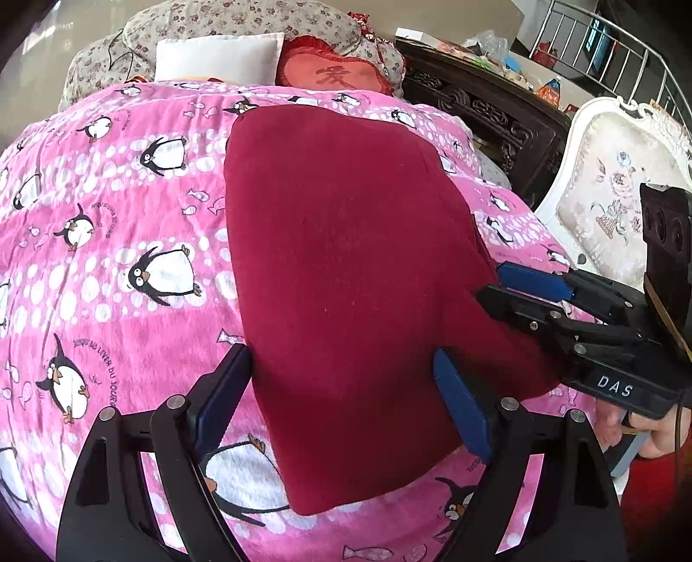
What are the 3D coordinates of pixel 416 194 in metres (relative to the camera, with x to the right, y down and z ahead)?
(0.045, -0.054, 0.152)

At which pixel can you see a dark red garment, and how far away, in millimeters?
[346, 268], 119 millimeters

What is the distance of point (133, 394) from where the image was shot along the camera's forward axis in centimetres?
9.9

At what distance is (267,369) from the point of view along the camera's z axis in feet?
0.340

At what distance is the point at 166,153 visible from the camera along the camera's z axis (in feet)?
0.650

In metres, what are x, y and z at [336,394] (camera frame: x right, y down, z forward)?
(-0.002, 0.044, 0.098)

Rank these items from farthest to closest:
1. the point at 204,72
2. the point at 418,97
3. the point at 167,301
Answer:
the point at 418,97, the point at 204,72, the point at 167,301

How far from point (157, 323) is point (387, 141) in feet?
0.640

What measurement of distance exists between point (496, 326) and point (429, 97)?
1.260 m

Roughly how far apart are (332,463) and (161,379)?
0.097 m

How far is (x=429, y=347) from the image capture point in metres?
0.113

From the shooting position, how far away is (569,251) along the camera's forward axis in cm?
49.7

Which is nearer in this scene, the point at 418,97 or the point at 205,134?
the point at 205,134

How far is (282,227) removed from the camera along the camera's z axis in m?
0.124

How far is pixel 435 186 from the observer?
0.161m

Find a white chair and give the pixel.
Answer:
(613, 194)

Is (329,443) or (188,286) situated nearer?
(329,443)

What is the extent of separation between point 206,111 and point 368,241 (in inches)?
10.02

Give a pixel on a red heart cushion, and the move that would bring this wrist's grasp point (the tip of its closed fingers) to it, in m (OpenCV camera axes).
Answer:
(337, 74), offset (-0.017, -0.702, 0.530)

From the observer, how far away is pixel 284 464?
93 mm

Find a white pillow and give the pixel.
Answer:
(216, 56)
